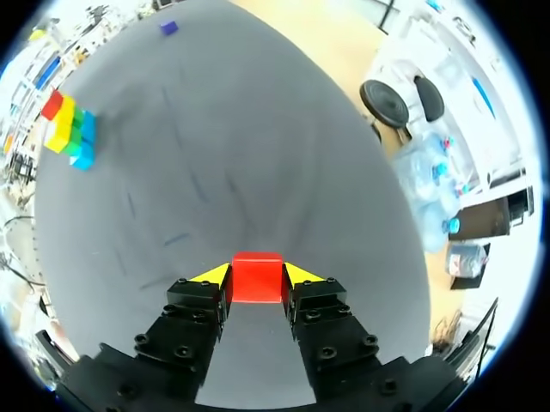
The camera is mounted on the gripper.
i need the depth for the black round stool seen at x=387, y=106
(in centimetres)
Maybe 66.4cm.
